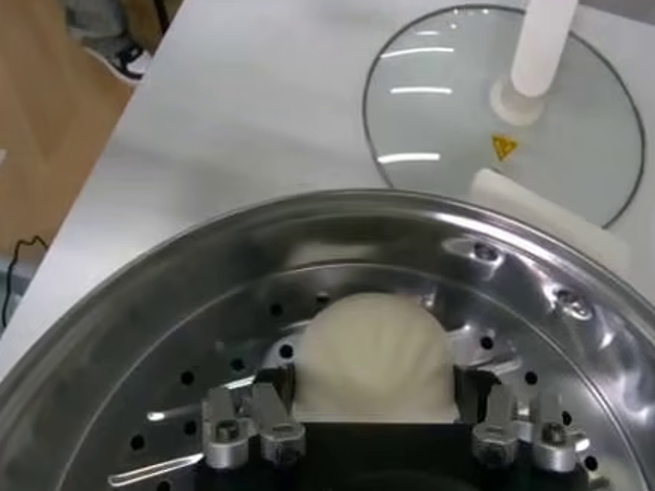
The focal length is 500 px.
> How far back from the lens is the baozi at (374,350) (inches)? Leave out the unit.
9.0
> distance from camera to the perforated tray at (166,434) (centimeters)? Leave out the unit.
23.2
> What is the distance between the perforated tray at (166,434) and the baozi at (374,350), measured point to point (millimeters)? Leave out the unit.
104
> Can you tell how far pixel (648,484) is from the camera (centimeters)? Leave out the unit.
20.6
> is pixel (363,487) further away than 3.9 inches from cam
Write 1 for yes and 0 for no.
1
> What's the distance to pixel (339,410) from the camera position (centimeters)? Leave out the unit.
22.1
